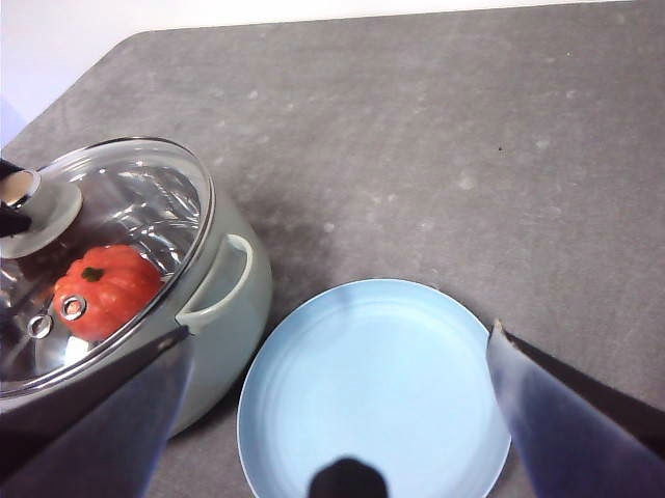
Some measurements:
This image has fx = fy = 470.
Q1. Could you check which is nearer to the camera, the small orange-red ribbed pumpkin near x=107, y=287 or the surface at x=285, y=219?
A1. Looks like the small orange-red ribbed pumpkin near x=107, y=287.

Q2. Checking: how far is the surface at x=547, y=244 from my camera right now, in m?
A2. Maybe 0.401 m.

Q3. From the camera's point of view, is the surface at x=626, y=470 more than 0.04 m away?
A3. Yes

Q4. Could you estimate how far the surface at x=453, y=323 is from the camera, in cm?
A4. Maybe 36.5 cm.

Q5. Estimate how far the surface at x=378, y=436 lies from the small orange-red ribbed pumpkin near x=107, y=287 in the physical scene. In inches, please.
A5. 9.1 in

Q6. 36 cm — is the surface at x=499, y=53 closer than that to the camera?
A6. No

